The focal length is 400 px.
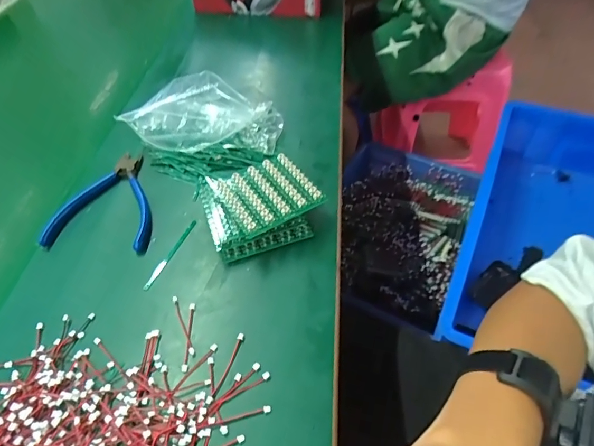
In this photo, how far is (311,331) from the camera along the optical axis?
0.332m

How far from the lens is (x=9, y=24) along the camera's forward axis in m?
0.931

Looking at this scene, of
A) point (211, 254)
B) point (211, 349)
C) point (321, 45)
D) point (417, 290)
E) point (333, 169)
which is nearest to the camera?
point (211, 349)

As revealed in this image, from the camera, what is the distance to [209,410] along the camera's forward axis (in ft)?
0.956

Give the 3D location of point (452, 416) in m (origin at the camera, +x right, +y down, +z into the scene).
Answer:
(0.093, 0.115, 0.239)

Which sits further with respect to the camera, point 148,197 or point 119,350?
point 148,197

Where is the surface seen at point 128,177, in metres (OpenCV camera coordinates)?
(-0.189, -0.051, 0.450)

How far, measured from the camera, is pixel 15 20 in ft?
3.066

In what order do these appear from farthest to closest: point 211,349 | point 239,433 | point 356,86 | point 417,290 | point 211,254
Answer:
point 356,86 → point 417,290 → point 211,254 → point 211,349 → point 239,433

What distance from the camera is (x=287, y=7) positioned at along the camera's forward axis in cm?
71.6

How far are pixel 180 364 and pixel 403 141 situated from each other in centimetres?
124.0

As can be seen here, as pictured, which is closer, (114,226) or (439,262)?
(114,226)

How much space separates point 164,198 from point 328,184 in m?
0.182

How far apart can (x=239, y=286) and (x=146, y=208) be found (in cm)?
14.1

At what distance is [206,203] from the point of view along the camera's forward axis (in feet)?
1.309

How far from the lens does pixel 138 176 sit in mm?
466

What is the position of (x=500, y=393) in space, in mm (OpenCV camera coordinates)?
(126, 105, 247)

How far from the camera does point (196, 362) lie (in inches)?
12.51

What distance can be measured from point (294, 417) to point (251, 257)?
14.7 centimetres

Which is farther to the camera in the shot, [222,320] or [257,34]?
[257,34]

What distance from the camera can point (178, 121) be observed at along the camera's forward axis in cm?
49.8

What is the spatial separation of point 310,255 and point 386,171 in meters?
0.728

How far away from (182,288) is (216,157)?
172mm
